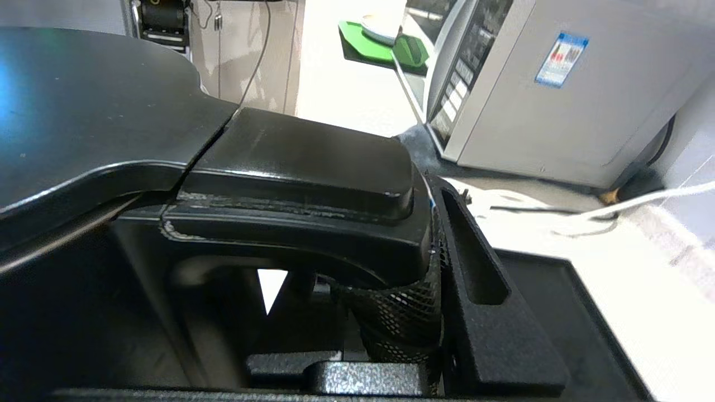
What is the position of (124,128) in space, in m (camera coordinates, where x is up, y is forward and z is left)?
(0.015, 0.070, 0.045)

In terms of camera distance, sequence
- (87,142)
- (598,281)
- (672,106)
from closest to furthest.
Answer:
(87,142)
(598,281)
(672,106)

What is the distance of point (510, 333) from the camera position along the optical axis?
0.069m

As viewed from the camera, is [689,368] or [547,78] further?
[547,78]

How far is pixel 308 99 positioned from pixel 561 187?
1.652ft

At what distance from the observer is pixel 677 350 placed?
1.422 ft

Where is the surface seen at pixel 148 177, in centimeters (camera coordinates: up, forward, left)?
(0.5, 6.4, 3.7)

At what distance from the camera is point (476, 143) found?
0.567 m

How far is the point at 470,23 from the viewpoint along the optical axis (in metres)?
0.532

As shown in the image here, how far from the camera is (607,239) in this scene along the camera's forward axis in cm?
57.4

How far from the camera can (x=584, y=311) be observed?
16.92 inches

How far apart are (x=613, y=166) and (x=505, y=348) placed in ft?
2.339

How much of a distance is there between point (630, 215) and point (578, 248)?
185 mm

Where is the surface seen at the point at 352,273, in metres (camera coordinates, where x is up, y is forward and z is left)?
(-0.013, 0.071, 0.001)

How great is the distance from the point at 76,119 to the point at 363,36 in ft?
3.605

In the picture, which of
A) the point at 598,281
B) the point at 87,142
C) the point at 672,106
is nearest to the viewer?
the point at 87,142

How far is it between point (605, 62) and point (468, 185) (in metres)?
0.250

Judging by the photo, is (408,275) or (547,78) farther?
(547,78)

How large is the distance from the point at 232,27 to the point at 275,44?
179 millimetres

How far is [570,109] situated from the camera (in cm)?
54.2

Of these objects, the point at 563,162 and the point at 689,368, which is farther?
the point at 563,162

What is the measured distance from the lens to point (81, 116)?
7.0cm

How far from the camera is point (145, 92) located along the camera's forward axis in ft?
0.266
